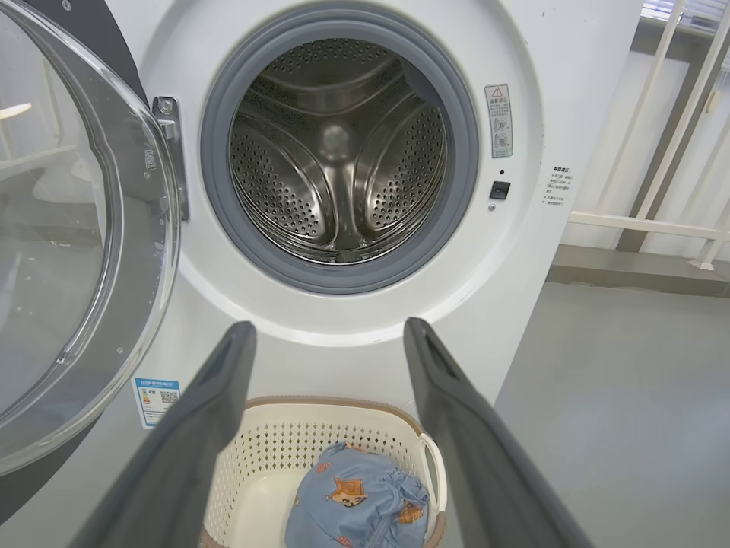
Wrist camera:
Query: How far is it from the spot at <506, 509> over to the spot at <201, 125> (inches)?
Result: They're about 17.5 inches apart.
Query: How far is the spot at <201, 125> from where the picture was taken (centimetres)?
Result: Roughly 40.3 centimetres from the viewpoint.
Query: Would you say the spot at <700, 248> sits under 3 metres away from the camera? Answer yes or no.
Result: Yes.
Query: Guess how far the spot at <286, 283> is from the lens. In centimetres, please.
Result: 51.8 centimetres.
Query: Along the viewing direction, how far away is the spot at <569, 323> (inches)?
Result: The camera is 44.9 inches from the spot at <569, 323>.
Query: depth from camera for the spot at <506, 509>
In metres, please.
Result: I'd estimate 0.065 metres.
